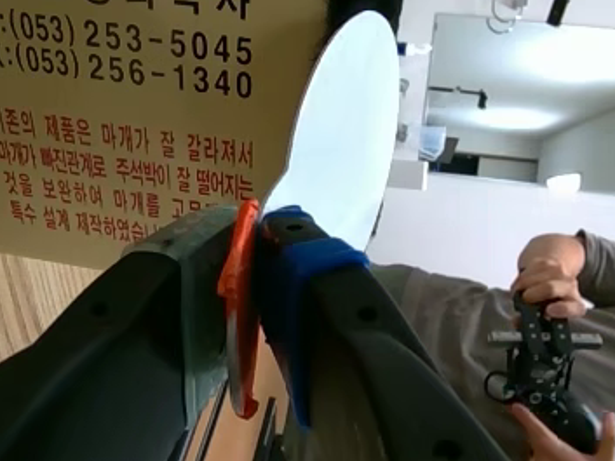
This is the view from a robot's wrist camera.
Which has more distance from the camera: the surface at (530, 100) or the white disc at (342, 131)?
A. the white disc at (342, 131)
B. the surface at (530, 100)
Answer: B.
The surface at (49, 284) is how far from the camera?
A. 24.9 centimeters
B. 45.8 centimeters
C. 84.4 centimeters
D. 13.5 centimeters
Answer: A.
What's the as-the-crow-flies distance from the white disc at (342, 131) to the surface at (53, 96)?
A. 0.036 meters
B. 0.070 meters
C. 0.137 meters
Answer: B.
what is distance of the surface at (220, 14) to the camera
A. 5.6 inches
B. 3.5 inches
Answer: A.
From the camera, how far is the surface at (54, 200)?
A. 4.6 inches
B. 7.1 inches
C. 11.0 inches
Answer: B.
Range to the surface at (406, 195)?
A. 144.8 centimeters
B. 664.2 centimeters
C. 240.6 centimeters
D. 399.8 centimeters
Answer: C.
